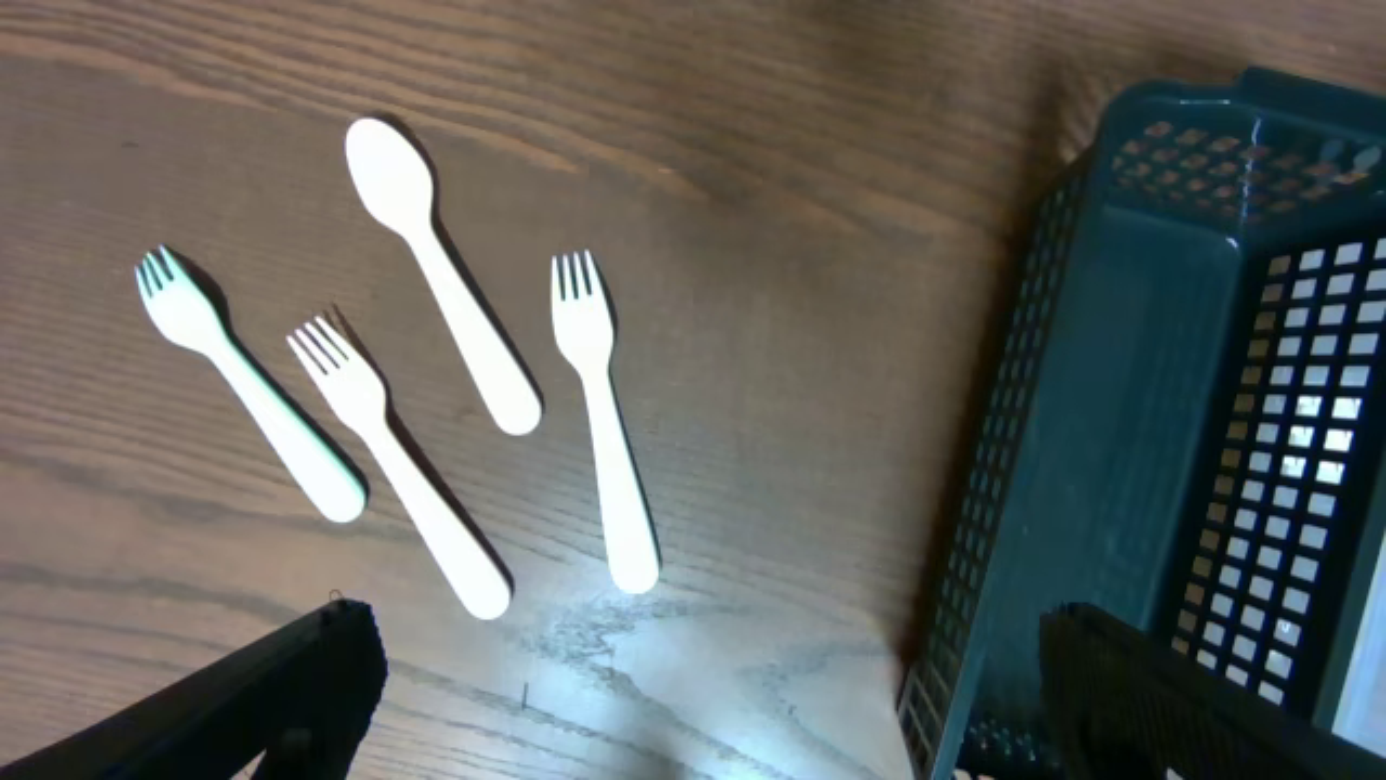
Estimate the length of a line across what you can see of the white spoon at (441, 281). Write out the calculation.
True size ≈ 16.0 cm
Edge pixels: (364, 119), (515, 434)
Size in the image = √((515 − 364)² + (434 − 119)²) = 349 px
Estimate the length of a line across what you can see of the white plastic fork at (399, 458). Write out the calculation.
True size ≈ 16.5 cm
Edge pixels: (308, 321), (501, 612)
Size in the image = √((501 − 308)² + (612 − 321)²) = 349 px
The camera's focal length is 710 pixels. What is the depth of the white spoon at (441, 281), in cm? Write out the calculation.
Depth = focal length × true size ÷ size in the image = 710 × 16.0 ÷ 349 = 32.6 cm
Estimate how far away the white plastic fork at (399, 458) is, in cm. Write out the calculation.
Depth = focal length × true size ÷ size in the image = 710 × 16.5 ÷ 349 = 33.6 cm
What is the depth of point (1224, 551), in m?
0.295
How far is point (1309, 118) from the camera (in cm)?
23.5
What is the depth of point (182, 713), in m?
0.065
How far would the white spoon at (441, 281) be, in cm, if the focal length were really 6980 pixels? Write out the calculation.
Depth = focal length × true size ÷ size in the image = 6980 × 16.0 ÷ 349 = 320.0 cm
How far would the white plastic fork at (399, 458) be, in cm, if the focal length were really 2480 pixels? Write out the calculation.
Depth = focal length × true size ÷ size in the image = 2480 × 16.5 ÷ 349 = 117.2 cm
